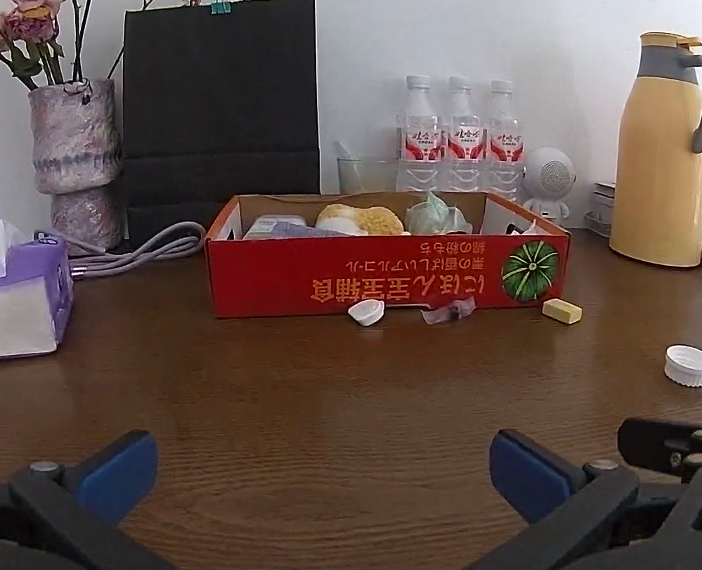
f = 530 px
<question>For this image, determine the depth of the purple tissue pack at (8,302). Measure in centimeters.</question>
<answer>34.7 cm.</answer>
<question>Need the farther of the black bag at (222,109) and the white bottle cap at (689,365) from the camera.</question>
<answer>The black bag.</answer>
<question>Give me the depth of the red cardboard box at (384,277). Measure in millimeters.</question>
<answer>448 mm.</answer>
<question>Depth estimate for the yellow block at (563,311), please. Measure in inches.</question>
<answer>17.3 in.</answer>
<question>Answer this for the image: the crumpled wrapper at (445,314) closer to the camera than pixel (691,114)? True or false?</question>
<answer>True.</answer>
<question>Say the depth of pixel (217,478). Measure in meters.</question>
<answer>0.251 m.</answer>
